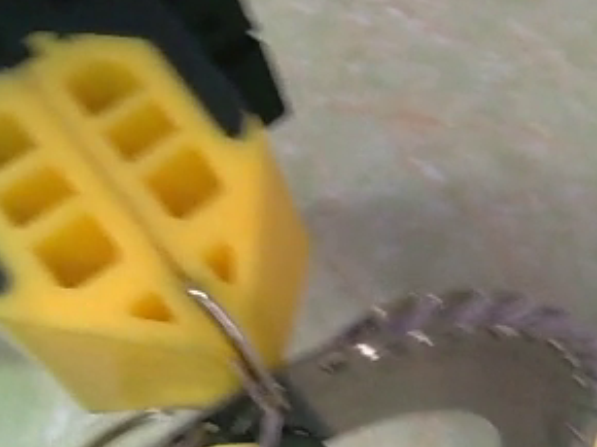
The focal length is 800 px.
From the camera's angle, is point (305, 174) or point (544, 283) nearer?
point (544, 283)

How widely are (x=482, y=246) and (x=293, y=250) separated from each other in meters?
0.285

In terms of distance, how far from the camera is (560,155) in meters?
0.439

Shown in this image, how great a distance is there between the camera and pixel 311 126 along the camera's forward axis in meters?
0.495

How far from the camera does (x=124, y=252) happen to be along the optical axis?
0.417 feet

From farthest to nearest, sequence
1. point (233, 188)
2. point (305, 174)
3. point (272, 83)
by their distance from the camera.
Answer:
point (305, 174), point (272, 83), point (233, 188)

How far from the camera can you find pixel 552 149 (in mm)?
444

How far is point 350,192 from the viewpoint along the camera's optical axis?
45.2cm

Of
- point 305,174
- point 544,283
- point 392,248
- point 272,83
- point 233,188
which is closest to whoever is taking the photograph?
point 233,188

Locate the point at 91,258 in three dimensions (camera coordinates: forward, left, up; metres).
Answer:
(0.133, 0.032, -0.005)

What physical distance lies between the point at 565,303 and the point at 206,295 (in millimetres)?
291

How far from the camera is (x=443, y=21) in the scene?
0.542 metres

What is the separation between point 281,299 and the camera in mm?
133

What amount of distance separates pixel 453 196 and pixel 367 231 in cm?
5.2

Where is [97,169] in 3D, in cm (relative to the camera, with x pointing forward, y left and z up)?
(13.3, 3.1, 0.9)

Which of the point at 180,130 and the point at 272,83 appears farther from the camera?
the point at 272,83

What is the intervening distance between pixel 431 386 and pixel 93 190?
6.7 centimetres

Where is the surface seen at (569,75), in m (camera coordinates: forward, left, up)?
(0.482, -0.170, 0.093)

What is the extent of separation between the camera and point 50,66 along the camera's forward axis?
0.140 m

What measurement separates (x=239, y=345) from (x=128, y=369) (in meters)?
0.018

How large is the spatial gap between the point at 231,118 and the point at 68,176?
2.7 centimetres

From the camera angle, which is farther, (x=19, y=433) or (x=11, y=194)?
(x=19, y=433)

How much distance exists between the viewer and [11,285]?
4.96 inches
